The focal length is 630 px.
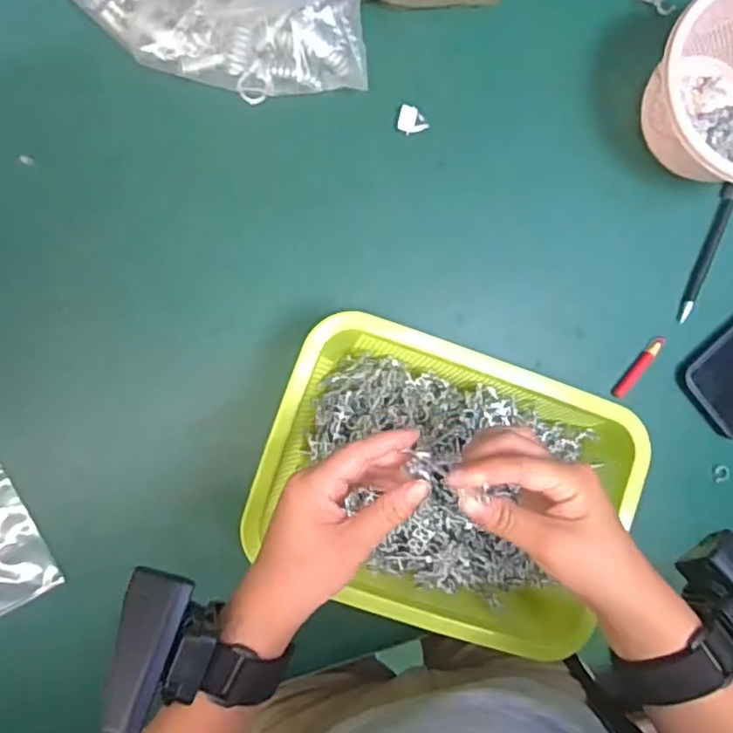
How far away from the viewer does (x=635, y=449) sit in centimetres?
46.3

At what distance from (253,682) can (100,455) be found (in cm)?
26.6

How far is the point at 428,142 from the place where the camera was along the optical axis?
51.3cm

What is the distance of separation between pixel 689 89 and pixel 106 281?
0.510 meters

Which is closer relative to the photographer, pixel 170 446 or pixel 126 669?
pixel 126 669

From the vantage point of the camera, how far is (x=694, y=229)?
1.775 ft

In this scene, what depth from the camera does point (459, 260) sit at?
1.711 ft

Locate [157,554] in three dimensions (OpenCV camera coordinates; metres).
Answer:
(-0.167, 0.150, 0.504)

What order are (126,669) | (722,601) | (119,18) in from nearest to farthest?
(126,669)
(722,601)
(119,18)

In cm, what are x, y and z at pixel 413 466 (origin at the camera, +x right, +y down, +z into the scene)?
(2.5, 5.4, 33.9)

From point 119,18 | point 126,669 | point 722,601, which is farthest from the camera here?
point 119,18

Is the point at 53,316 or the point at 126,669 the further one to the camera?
the point at 53,316

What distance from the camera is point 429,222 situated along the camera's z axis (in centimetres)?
51.9

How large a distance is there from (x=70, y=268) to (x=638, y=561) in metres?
0.452

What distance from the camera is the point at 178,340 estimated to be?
20.78 inches

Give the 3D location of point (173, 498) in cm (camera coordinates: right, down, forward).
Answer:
(-15.8, 10.8, 51.6)

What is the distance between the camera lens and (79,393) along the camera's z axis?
0.506 meters

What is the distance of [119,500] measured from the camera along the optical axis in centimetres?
50.6

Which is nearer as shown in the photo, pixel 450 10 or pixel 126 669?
pixel 126 669

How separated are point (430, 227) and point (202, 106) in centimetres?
20.5

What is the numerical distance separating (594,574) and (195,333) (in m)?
0.359

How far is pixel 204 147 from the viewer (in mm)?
506

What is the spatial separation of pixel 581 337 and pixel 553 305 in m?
0.035
